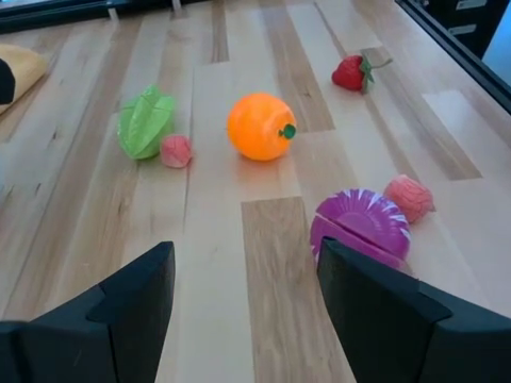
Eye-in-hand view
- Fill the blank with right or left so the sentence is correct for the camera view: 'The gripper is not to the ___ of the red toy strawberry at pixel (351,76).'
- right
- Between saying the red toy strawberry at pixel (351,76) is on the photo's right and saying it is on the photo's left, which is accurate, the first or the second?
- the first
